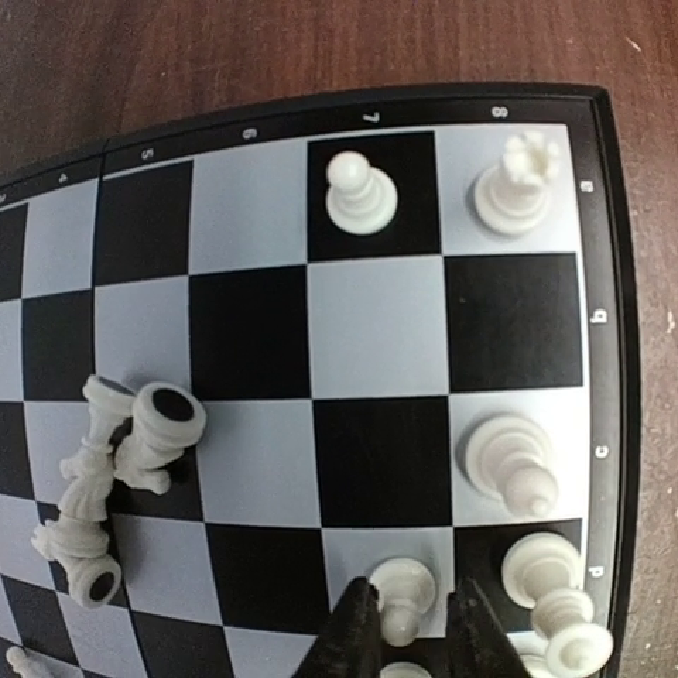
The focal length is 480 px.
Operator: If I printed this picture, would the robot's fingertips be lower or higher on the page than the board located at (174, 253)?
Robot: Lower
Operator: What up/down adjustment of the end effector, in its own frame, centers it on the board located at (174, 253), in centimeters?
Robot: 6.4 centimeters up
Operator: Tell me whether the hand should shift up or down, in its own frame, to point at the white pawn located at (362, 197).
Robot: Up
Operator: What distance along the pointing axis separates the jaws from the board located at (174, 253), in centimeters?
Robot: 4.7 centimeters
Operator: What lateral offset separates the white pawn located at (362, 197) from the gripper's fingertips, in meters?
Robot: 0.011 meters to the left
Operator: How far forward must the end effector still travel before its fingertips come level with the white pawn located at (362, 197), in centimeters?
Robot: 3.8 centimeters
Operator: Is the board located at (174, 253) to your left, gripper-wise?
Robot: Yes
